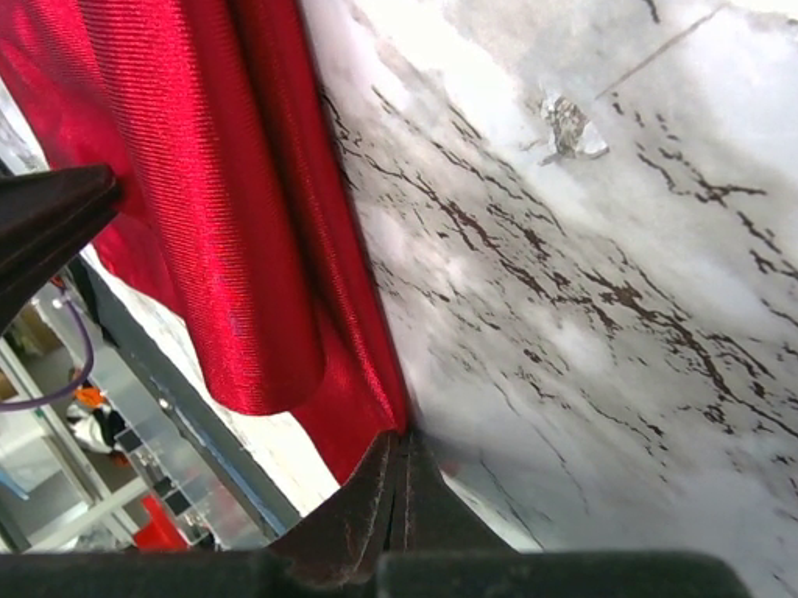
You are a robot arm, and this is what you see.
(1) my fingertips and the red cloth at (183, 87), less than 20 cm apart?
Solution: Yes
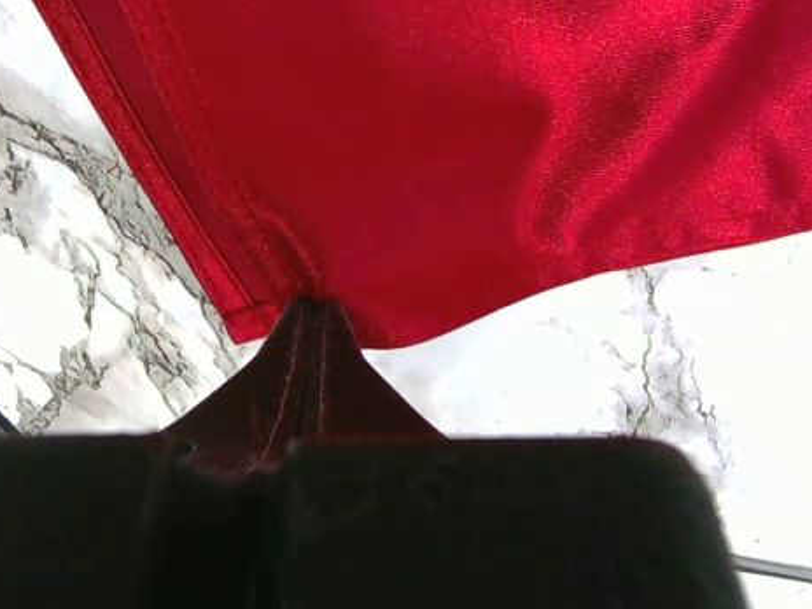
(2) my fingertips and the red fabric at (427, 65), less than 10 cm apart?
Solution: Yes
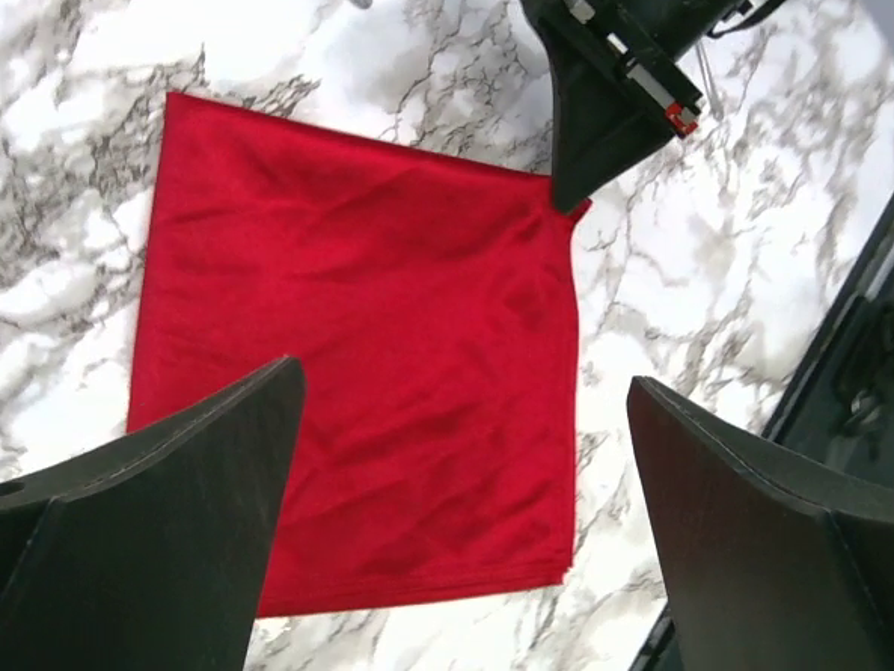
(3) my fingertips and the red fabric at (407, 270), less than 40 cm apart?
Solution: Yes
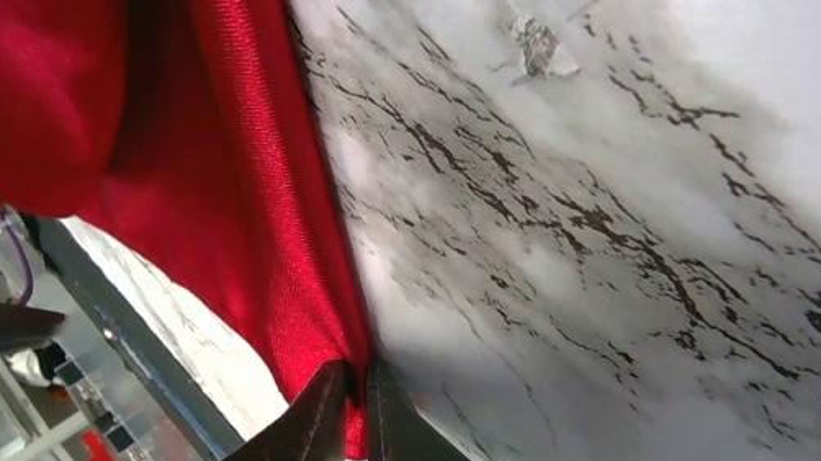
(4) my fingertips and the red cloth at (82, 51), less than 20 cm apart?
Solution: Yes
